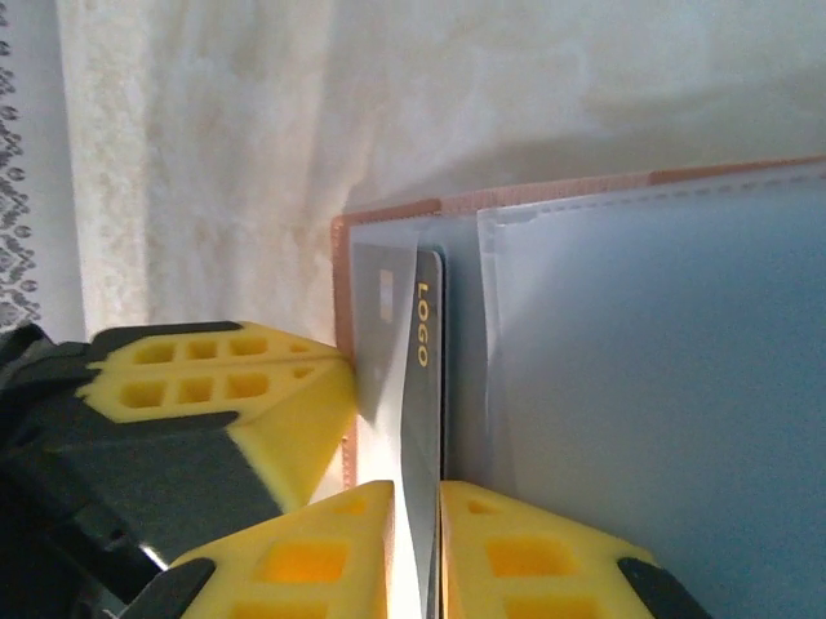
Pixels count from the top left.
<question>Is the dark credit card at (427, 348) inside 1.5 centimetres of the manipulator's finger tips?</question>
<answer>No.</answer>
